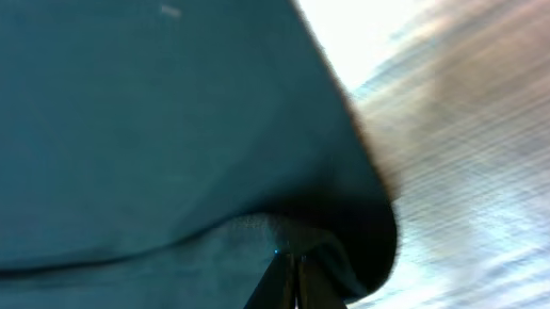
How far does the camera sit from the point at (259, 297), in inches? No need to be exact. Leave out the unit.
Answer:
3
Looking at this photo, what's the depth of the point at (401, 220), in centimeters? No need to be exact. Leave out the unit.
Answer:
14
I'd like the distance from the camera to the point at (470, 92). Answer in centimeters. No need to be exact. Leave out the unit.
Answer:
12
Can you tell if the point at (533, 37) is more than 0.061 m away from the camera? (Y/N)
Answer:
Y
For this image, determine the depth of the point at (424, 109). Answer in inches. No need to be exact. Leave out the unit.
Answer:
5
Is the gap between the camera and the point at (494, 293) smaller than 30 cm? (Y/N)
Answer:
Y
